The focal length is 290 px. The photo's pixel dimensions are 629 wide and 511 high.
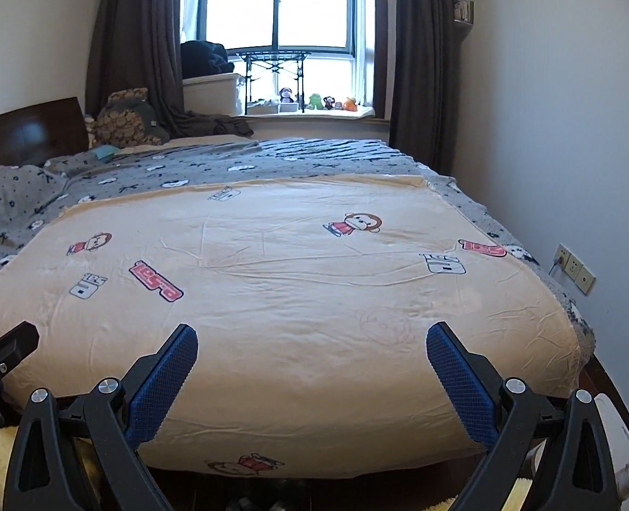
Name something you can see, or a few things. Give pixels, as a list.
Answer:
- window (277,5)
- socket (576,268)

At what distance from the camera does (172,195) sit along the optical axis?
724 mm

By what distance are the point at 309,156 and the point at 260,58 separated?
1.349m

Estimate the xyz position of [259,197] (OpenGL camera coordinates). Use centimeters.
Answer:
(-13.4, 14.3, -68.5)

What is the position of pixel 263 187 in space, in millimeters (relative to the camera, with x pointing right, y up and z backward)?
(-139, 184, -748)

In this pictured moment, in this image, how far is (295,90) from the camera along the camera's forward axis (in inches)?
88.24

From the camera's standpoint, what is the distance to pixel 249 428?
25.5cm

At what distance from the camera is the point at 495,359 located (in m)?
0.274

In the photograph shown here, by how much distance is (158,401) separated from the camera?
7.4 centimetres

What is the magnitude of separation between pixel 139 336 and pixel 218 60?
2043 millimetres

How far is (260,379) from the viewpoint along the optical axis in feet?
0.883

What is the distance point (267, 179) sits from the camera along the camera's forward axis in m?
0.785

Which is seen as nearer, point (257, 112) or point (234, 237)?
point (234, 237)

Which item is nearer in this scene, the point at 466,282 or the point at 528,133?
the point at 466,282

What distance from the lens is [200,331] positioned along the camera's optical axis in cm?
31.3

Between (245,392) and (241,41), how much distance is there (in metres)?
2.737

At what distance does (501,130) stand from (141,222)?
1752 millimetres

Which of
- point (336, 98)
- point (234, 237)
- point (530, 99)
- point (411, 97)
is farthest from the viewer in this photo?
point (336, 98)
